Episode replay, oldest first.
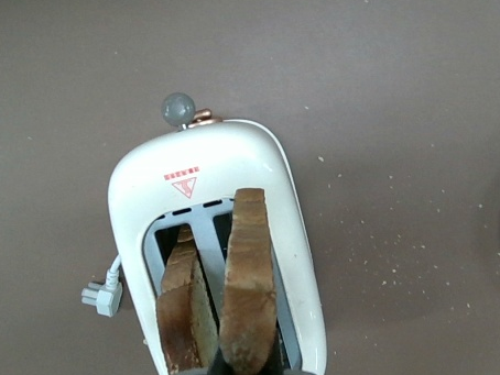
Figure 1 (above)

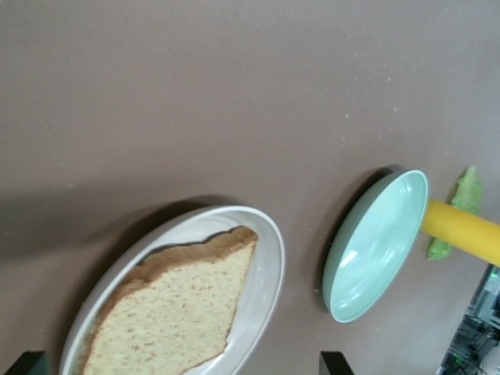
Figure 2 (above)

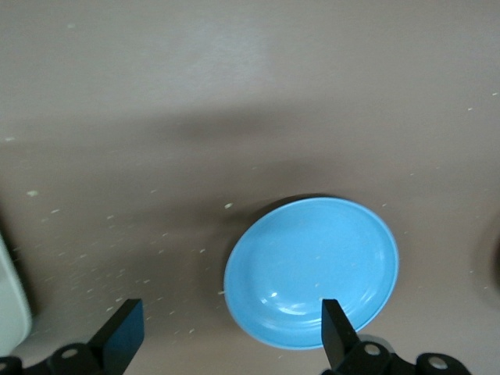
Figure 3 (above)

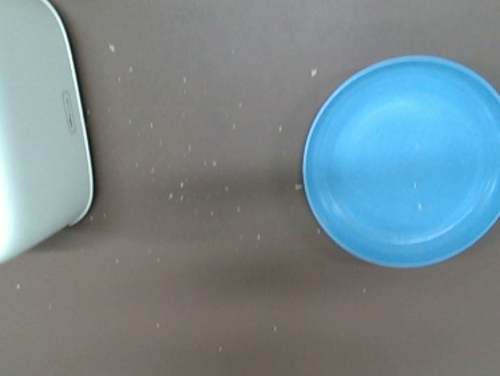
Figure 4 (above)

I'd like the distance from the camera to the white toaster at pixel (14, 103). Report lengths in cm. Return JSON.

{"value_cm": 40.2}

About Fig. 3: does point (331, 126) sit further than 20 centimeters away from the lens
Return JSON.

{"value": true}

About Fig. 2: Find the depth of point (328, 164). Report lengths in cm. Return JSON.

{"value_cm": 42.8}

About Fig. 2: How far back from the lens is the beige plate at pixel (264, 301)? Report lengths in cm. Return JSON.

{"value_cm": 40.1}

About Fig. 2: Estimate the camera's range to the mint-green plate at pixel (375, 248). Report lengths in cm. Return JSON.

{"value_cm": 59.4}

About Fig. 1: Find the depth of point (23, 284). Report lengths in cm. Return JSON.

{"value_cm": 47.8}

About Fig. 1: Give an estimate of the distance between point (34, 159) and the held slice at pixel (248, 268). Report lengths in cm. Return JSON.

{"value_cm": 38.1}

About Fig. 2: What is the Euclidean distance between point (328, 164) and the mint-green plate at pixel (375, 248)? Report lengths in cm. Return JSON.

{"value_cm": 21.1}

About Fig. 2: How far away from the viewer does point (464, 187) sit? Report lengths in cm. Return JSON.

{"value_cm": 78.5}

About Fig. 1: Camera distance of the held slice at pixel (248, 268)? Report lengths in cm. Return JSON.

{"value_cm": 15.3}

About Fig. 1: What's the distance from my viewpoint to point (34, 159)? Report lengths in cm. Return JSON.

{"value_cm": 45.7}

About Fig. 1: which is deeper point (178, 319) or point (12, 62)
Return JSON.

{"value": "point (12, 62)"}

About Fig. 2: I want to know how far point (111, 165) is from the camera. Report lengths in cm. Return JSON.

{"value_cm": 24.7}

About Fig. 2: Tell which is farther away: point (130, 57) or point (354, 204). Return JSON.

{"value": "point (354, 204)"}

